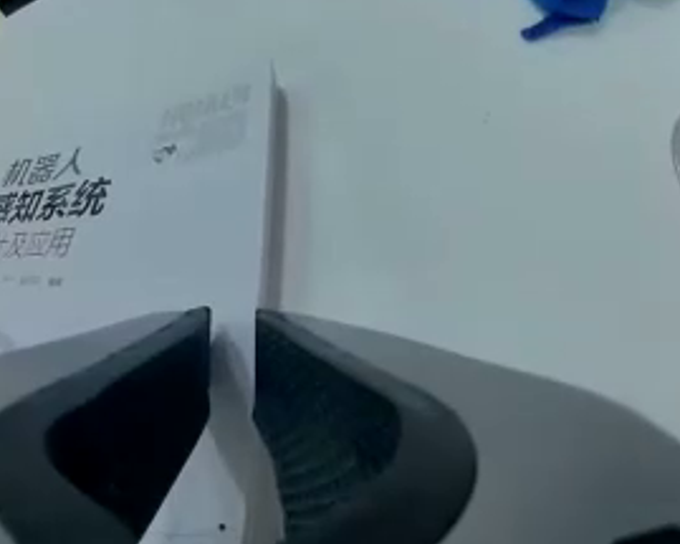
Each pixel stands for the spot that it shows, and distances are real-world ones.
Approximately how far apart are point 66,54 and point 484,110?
1.124 feet

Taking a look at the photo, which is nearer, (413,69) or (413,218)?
(413,218)

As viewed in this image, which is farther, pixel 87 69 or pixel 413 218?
pixel 87 69

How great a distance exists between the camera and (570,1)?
0.457ft

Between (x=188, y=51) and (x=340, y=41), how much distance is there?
10.4 cm

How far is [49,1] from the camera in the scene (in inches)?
13.13

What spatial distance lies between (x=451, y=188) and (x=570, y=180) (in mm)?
41

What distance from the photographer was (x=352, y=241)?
13.4cm

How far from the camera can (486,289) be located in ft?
0.40

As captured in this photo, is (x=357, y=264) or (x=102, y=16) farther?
(x=102, y=16)

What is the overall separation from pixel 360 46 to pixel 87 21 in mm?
307

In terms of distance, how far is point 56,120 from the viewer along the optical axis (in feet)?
0.65

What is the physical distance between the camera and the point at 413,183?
13.7 centimetres

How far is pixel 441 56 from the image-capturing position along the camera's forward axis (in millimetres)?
155

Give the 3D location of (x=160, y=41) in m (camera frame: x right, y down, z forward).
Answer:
(-0.123, -0.157, 0.211)

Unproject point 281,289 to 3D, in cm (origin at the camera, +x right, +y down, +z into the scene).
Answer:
(-1.9, 0.6, 13.3)

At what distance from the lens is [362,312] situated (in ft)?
0.41

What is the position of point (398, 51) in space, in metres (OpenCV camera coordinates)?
(0.032, -0.099, 0.161)

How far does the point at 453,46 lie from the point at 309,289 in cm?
12.5

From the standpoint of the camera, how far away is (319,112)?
157 mm

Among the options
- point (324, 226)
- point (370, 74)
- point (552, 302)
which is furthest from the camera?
point (370, 74)

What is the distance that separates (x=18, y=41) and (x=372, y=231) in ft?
1.63

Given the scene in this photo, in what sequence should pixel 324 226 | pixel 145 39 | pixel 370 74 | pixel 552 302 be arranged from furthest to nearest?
1. pixel 145 39
2. pixel 370 74
3. pixel 324 226
4. pixel 552 302
